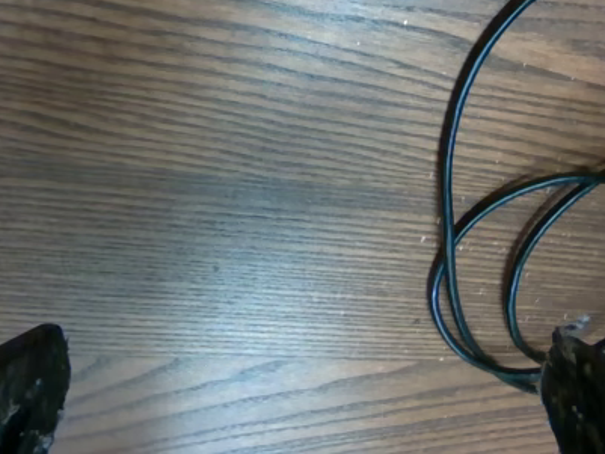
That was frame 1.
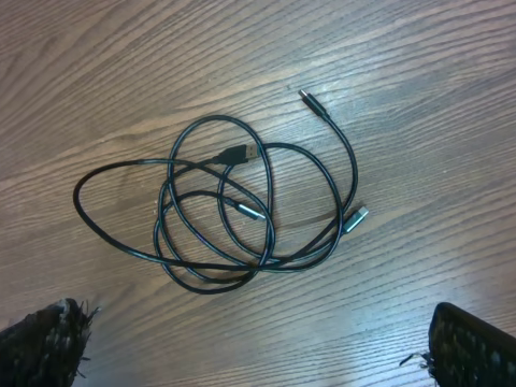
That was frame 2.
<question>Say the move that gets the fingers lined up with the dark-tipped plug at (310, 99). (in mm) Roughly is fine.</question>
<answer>41 mm right and 16 mm up, then it's aligned.</answer>
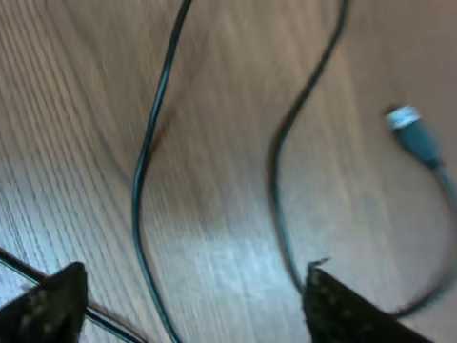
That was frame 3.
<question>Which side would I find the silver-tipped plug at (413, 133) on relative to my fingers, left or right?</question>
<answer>From what I can see, right.</answer>
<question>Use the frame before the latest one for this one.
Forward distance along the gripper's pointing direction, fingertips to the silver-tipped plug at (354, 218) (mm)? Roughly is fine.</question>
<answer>Roughly 219 mm.</answer>
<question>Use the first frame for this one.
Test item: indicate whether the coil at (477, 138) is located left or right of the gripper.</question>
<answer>My answer: right.</answer>
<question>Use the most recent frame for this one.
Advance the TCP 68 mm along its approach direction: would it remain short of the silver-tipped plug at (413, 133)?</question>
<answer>Yes</answer>
